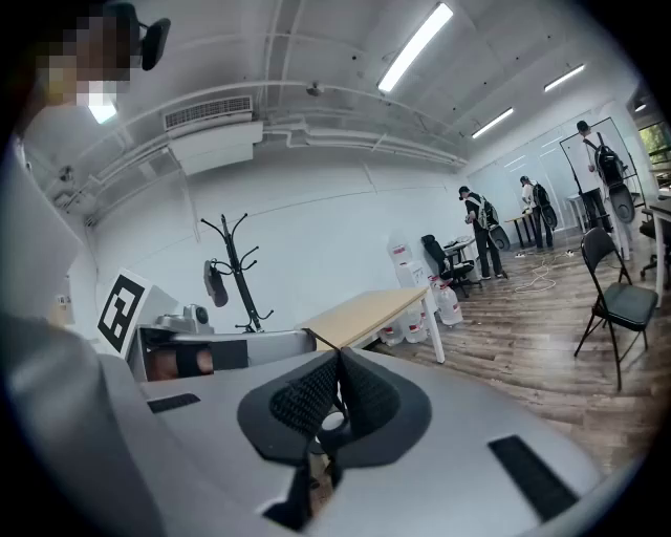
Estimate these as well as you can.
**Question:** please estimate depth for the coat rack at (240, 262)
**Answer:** 0.95 m

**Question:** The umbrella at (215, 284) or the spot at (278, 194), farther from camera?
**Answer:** the spot at (278, 194)

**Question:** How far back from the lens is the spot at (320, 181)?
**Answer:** 2.19 m

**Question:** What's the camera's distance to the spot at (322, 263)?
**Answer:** 2.00 m

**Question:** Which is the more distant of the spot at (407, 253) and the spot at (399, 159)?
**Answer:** the spot at (399, 159)

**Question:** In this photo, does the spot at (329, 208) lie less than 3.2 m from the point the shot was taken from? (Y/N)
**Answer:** Y

